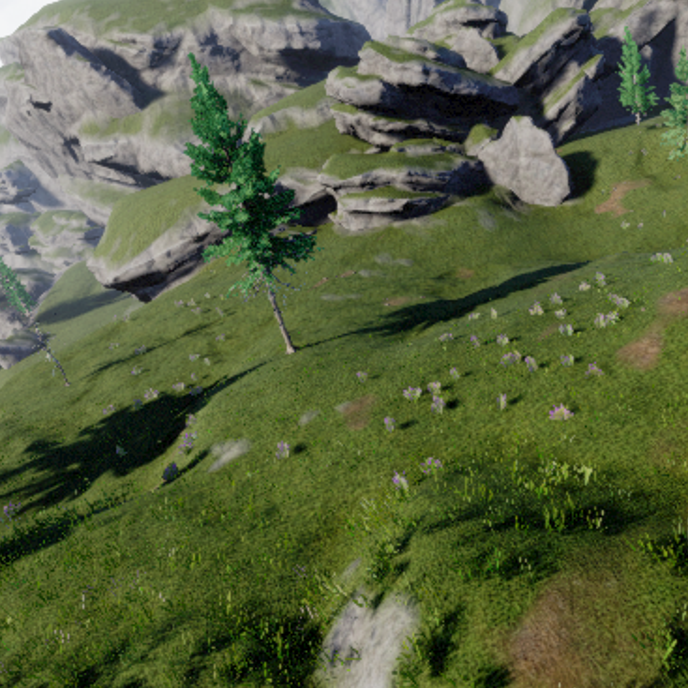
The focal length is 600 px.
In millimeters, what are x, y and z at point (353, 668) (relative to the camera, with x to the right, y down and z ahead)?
(323, 6790, 13593)

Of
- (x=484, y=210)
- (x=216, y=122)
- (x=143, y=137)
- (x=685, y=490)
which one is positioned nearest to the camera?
(x=685, y=490)

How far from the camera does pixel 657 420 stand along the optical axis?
1736cm

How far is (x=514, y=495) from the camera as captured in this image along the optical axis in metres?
16.1

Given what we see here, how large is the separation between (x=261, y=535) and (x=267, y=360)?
15.0 metres

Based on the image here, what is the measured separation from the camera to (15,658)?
60.6 feet

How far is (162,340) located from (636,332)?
33.1m

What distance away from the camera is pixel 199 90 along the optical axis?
2864 centimetres

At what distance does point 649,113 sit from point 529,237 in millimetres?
31225

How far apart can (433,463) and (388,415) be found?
14.3 feet

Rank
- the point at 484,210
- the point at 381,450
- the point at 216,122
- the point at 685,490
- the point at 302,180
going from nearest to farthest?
the point at 685,490 < the point at 381,450 < the point at 216,122 < the point at 484,210 < the point at 302,180

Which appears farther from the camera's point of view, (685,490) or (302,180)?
(302,180)

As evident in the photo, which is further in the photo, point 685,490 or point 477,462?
point 477,462

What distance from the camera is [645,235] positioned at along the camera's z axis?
43591 millimetres

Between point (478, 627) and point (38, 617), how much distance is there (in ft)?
44.9

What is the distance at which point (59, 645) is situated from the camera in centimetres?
1790

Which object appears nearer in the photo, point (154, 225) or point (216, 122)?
point (216, 122)

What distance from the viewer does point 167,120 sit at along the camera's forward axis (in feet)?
243

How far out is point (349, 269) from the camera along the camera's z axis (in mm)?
47370

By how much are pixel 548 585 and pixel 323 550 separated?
27.2 feet

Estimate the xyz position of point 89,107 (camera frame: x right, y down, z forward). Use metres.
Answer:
(-30.77, -29.45, 77.59)

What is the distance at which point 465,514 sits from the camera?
15348mm

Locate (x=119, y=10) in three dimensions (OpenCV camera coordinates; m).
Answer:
(-28.27, -42.92, 78.65)
